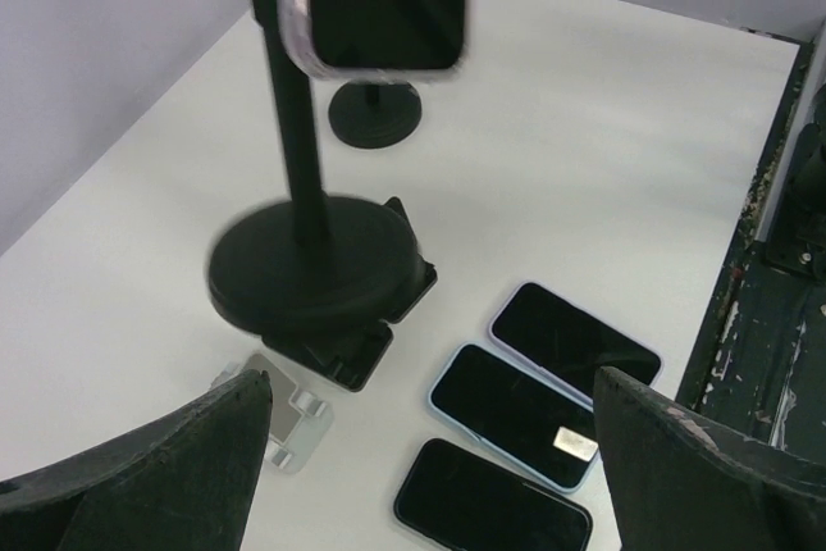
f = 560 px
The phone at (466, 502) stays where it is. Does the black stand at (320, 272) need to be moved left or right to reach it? right
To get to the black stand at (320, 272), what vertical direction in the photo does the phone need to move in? up
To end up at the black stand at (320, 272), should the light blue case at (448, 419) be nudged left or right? left
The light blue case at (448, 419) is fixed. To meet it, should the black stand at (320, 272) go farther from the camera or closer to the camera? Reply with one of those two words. farther
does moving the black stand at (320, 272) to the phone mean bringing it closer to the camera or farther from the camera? farther
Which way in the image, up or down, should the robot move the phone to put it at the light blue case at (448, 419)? up
